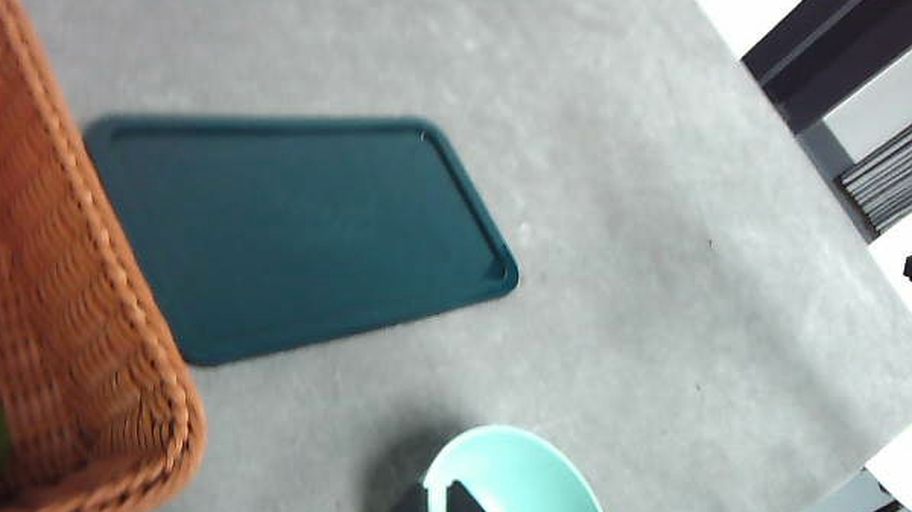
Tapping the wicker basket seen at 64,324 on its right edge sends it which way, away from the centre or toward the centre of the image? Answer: Away from the centre
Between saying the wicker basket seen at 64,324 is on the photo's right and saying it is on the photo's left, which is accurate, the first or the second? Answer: The second
